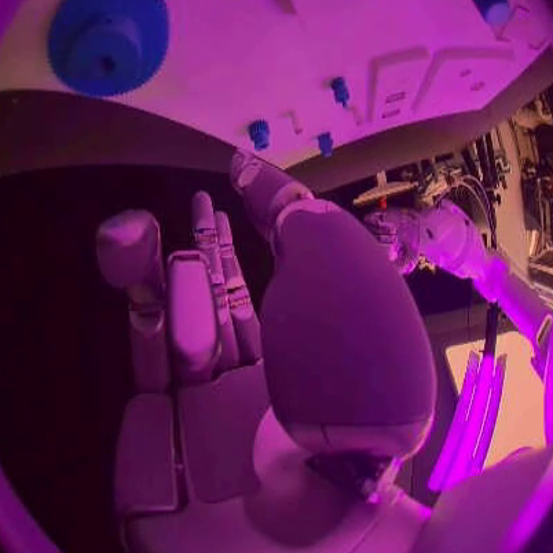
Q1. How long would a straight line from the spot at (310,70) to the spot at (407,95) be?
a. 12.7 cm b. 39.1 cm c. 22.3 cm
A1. a.

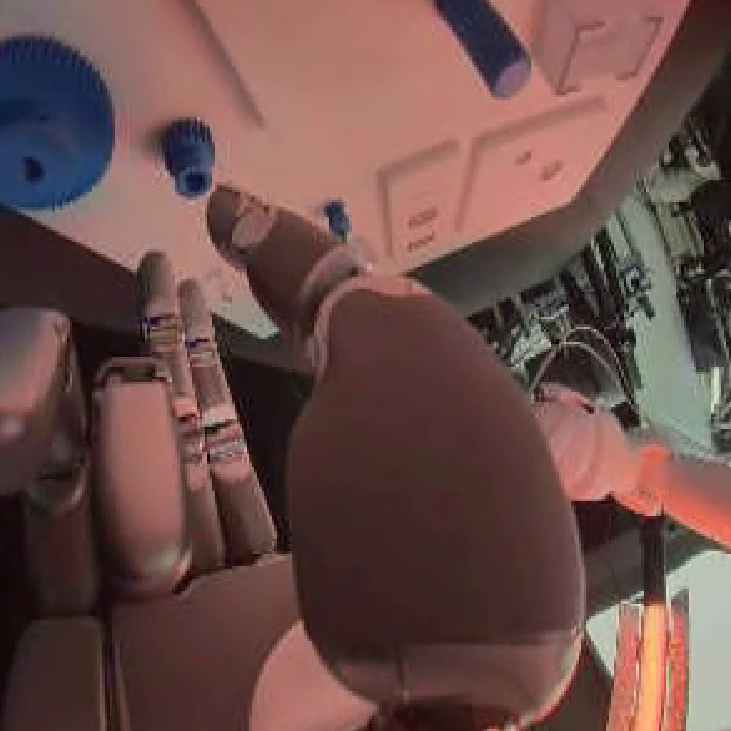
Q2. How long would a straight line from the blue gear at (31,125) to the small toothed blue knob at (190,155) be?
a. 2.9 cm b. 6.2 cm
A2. b.

